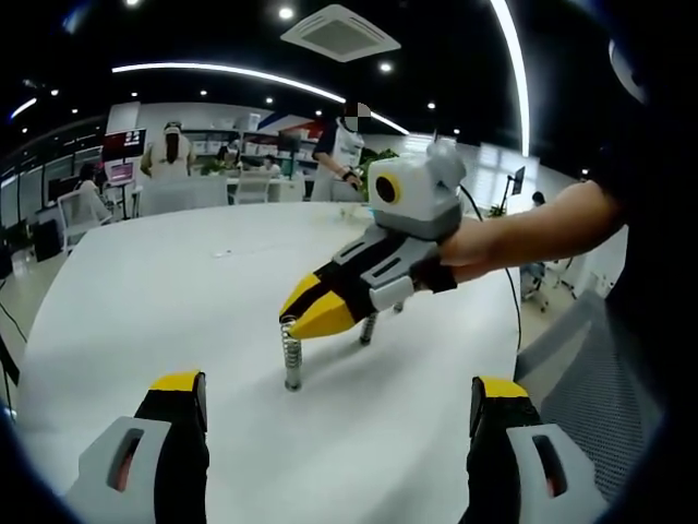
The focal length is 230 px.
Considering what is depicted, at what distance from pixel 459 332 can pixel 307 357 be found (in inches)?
9.52

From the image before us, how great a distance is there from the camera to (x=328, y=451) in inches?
5.78

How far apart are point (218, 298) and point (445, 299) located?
0.41 m

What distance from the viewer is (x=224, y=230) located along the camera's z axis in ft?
2.04

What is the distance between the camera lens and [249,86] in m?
3.38

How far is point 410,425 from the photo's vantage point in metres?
0.18

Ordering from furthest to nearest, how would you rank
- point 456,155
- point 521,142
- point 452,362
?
point 521,142, point 452,362, point 456,155

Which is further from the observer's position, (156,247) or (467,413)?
(156,247)

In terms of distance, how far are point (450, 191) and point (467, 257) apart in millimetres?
61

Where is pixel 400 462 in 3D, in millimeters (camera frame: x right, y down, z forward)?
(47, 162, 140)

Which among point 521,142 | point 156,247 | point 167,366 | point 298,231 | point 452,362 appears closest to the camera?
point 167,366

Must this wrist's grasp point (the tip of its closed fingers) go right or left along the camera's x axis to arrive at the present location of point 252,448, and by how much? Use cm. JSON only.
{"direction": "left", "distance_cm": 7.9}

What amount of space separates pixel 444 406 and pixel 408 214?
19.9cm

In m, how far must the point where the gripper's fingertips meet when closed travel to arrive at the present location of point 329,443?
0.10

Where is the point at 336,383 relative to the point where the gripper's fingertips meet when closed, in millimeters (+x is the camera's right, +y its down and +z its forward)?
(-13, 59, 103)

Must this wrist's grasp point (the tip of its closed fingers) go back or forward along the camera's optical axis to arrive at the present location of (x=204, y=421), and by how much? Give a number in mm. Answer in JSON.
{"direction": "back", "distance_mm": 48}

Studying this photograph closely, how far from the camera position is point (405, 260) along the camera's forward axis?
172 millimetres

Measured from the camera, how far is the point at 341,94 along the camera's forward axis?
392.8cm

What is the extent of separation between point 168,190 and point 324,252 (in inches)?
38.66

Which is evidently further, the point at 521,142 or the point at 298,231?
the point at 521,142

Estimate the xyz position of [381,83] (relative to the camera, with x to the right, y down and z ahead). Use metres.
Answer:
(0.684, -3.559, 3.304)

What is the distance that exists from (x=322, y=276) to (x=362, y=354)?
4.94 inches

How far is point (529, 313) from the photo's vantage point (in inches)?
83.79

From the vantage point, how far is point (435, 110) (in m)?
3.65

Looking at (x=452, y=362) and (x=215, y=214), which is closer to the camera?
(x=452, y=362)

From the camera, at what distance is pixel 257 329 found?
276mm

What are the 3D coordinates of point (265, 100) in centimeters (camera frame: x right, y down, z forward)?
(-175.3, -371.7, 385.1)
